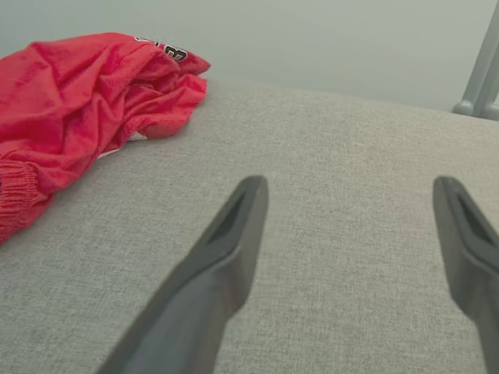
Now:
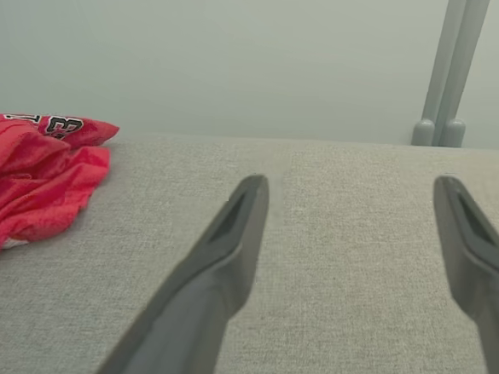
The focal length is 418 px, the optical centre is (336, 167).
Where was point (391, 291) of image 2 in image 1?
[432, 210]
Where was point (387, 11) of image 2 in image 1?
out of view
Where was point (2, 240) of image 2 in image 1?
[131, 132]
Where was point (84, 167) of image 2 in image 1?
[187, 90]
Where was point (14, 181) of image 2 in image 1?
[143, 88]
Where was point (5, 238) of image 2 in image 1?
[133, 130]
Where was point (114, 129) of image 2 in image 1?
[207, 66]
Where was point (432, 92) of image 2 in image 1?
[476, 75]
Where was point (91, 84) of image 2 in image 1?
[168, 34]
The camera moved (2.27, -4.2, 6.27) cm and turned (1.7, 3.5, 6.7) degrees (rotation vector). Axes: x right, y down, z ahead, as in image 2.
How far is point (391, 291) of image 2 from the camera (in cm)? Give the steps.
Match in image 1: (432, 210)
Lens distortion: small
With the camera's turn undone = (432, 210) rotated by (-1.7, -3.5, -6.7) degrees = (411, 212)
Shift in y = 212 − 291 = -79 px
Pixels from centre = 212 − 167 = 45 px
Depth = (focal length × move down − pixels from centre × move ahead) / shift = (418 × (-4.2) − 45 × 6.27) / (-79) = (-1755.6 − 282.15) / (-79) = -2037.75 / (-79) = 25.8 cm
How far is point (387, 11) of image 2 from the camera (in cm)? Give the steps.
Match in image 1: out of view, so can't triangulate
Estimated depth ≈ 64.4 cm
